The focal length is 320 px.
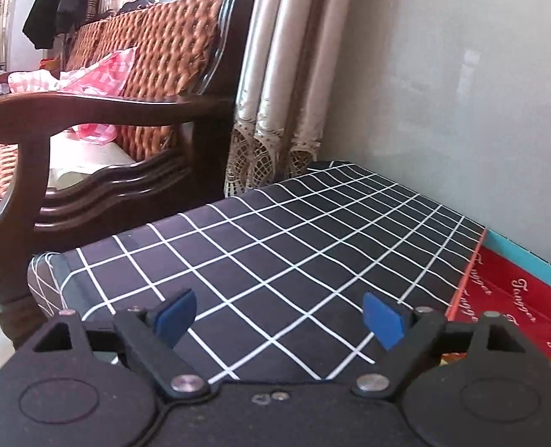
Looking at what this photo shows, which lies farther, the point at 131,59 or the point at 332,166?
the point at 131,59

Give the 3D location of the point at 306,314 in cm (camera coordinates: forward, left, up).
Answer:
(22.8, -2.3, -6.8)

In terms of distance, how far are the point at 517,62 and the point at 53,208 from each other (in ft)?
2.80

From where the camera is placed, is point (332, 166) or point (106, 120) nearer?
point (106, 120)

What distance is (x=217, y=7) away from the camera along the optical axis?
0.59 meters

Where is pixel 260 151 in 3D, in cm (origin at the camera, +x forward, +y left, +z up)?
(57.1, 2.8, 13.2)

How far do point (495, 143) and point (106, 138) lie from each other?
929 mm

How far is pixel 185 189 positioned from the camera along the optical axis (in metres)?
0.68

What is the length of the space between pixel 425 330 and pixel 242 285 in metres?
0.18

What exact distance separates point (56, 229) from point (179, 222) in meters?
0.34

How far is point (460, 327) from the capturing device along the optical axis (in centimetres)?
8.5

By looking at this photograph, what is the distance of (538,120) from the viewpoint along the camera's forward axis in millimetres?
361

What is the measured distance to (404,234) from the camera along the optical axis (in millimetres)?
369

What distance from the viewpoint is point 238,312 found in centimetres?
21.8

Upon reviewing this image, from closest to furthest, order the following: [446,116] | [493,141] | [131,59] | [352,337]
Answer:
[352,337]
[493,141]
[446,116]
[131,59]

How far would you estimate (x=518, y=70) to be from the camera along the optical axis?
0.36 metres

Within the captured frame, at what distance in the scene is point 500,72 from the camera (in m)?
0.38
